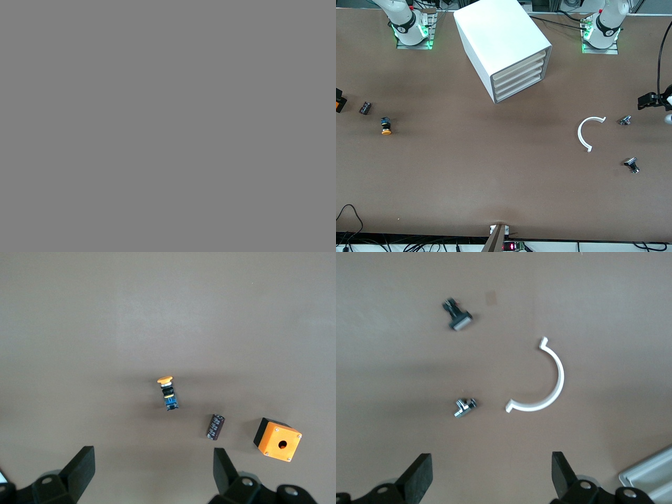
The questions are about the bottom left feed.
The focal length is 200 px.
For the dark cylinder located at (216,426), the width is 3 cm.
The maximum extent of the dark cylinder located at (216,426) is roughly 6 cm.
